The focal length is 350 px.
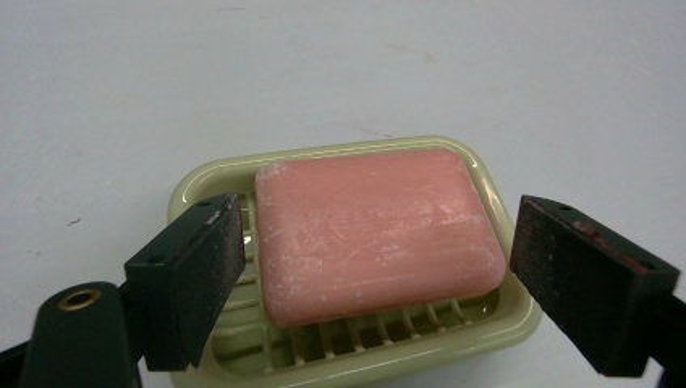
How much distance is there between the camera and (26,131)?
16.3cm

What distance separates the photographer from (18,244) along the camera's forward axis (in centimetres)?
13.8

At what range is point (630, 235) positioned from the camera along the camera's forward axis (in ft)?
0.563

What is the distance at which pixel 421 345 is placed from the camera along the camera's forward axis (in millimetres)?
106

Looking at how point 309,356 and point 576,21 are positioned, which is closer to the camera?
point 309,356

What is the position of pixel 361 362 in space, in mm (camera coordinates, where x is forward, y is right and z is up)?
(102, 5, -49)

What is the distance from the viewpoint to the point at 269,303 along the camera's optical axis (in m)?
0.099

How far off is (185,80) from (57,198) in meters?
0.084

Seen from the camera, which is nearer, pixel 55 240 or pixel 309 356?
pixel 309 356

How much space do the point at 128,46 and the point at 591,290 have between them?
236 millimetres

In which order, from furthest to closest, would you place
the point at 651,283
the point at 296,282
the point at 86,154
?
the point at 86,154 → the point at 296,282 → the point at 651,283

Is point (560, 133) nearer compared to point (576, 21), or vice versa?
point (560, 133)

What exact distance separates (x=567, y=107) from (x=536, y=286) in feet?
0.559

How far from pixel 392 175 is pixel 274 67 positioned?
120 millimetres

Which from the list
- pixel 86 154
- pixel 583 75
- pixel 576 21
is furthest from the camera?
pixel 576 21

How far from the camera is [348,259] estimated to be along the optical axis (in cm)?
10.3

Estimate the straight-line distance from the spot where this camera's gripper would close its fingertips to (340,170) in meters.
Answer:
0.019

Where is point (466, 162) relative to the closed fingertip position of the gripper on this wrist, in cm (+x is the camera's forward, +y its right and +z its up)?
(2.9, 4.1, 2.0)

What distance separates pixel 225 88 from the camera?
7.45 inches

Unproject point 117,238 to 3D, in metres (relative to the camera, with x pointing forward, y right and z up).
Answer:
(0.144, -0.093, -0.018)

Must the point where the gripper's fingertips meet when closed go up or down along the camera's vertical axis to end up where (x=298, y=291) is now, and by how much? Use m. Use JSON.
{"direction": "down", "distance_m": 0.020}

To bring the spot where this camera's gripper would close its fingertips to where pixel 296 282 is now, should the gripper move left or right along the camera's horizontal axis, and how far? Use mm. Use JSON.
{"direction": "left", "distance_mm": 23}

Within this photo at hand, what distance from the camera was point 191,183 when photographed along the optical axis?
0.408 ft

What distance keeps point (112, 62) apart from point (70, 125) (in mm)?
45

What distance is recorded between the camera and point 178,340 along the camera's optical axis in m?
0.065

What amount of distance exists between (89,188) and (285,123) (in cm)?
9.3

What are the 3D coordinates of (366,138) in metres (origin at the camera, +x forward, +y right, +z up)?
(0.183, 0.012, 0.029)
